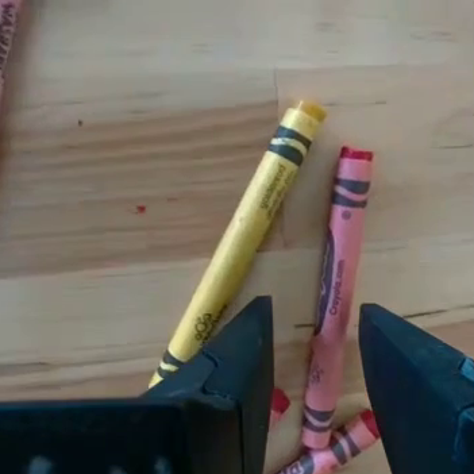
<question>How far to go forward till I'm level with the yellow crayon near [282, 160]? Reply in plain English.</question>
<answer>Something like 0.3 inches.</answer>
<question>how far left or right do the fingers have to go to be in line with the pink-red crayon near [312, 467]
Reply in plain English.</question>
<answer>From here, 0.1 inches left.</answer>
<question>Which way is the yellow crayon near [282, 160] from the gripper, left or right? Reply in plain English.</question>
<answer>Left.</answer>
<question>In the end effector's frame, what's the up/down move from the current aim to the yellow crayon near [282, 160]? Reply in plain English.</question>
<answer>Moving 1.5 inches up aligns it.</answer>
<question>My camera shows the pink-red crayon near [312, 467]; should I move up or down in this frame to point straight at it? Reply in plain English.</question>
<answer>Go down to aim at the pink-red crayon near [312, 467].</answer>
